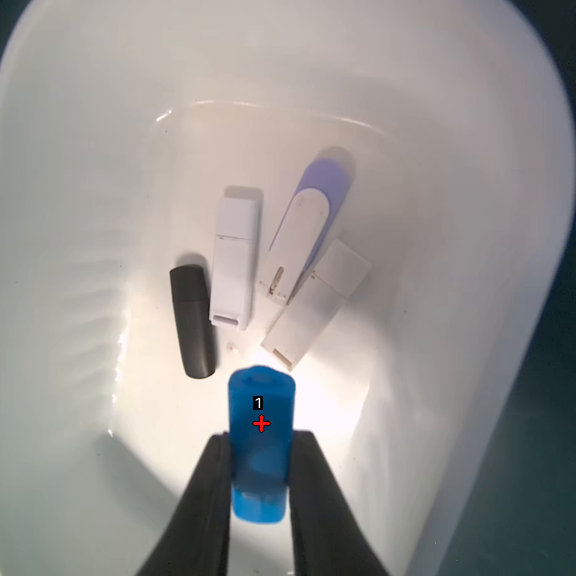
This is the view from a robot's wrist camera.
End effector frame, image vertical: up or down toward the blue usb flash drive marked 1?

up

